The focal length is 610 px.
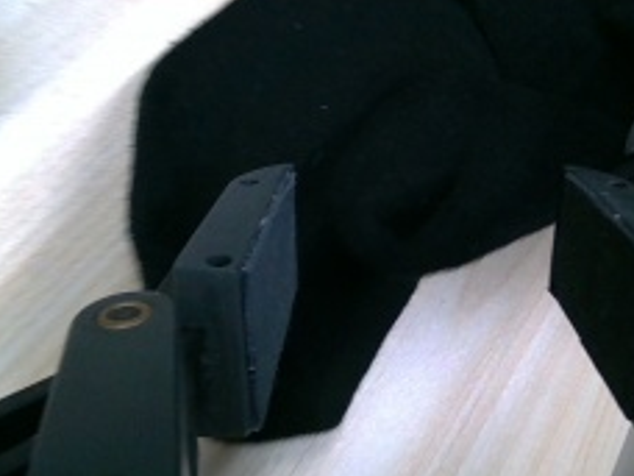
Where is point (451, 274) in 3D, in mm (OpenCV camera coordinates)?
(36, 10, 159)

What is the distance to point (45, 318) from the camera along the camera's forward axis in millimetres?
125

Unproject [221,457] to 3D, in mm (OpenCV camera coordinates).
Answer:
(-19, 46, 130)

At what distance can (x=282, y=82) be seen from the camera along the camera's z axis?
151mm

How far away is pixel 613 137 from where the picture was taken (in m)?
0.17

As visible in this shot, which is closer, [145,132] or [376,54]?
[145,132]

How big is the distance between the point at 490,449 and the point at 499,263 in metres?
0.05

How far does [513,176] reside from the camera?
0.16 metres

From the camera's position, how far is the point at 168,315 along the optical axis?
0.07 metres

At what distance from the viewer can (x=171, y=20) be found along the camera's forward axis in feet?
0.48

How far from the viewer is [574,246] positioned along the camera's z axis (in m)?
0.09

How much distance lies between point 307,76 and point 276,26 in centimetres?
1.5

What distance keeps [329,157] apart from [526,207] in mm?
59

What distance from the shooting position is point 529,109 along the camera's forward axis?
16.7cm

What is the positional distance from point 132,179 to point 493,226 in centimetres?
9.3

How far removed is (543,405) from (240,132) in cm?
10.7

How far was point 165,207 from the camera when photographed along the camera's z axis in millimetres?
136

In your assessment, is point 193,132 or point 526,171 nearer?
point 193,132

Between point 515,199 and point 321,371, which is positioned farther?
point 515,199

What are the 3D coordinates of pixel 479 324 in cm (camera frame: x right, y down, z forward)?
(4.4, 2.3, 15.9)
